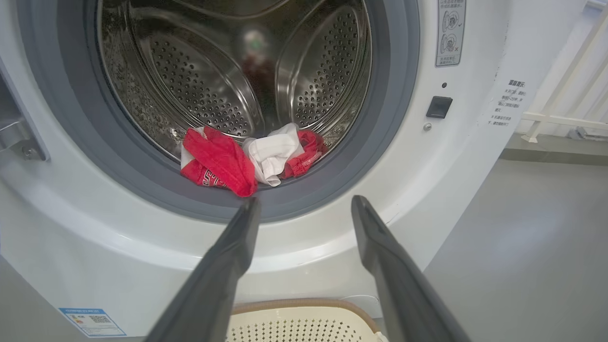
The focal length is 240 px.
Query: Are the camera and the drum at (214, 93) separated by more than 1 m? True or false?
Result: False
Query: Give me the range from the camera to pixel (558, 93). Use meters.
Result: 1.185
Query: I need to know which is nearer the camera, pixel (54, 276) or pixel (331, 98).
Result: pixel (54, 276)
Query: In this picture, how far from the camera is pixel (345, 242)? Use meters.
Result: 0.329
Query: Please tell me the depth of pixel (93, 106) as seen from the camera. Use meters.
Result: 0.222
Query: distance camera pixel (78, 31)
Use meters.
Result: 0.194
